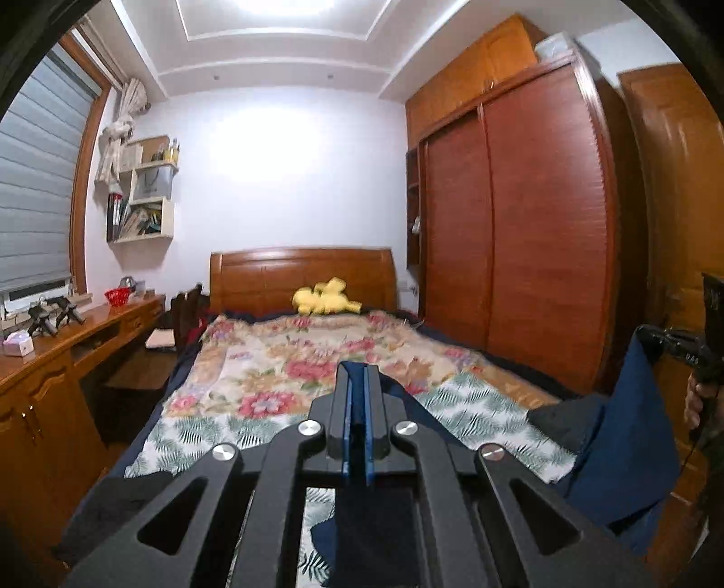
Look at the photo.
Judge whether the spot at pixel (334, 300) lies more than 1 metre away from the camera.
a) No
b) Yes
b
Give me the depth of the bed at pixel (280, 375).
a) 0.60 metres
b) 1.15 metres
b
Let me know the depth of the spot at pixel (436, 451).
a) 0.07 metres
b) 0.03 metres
a
